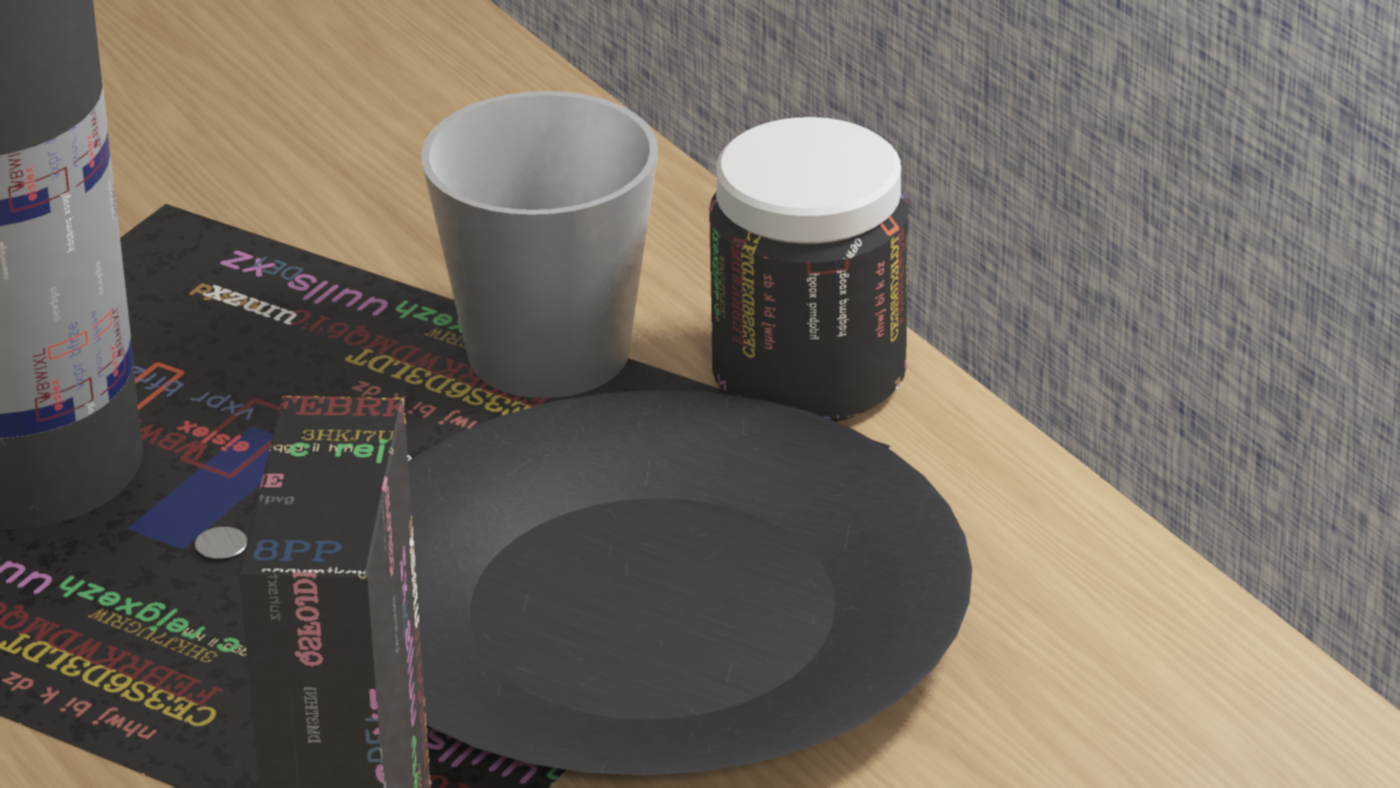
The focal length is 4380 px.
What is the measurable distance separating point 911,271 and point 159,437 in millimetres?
679

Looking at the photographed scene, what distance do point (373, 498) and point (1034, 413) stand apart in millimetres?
900

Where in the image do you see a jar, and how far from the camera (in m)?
(809,267), 1.566 m

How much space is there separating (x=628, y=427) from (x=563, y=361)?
46 mm

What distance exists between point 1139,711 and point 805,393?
199 millimetres

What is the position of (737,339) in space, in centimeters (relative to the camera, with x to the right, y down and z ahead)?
(1.4, -2.0, 159.8)

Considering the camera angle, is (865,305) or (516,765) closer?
(516,765)

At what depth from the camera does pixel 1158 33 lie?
1957 mm

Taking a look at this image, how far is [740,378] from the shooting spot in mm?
1606

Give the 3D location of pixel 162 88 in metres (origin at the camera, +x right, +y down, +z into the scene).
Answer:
(-0.224, -0.127, 1.824)

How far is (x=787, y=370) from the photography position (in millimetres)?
1593

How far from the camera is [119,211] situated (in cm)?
174.5

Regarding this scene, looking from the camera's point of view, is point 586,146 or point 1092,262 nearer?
point 586,146

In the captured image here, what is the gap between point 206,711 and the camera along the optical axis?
4.851 ft

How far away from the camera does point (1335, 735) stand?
1458 millimetres

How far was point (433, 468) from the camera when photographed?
1.564 m

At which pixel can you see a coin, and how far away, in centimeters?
(221, 544), 155.4 centimeters

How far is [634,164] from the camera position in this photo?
1627 mm

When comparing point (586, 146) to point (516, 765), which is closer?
point (516, 765)
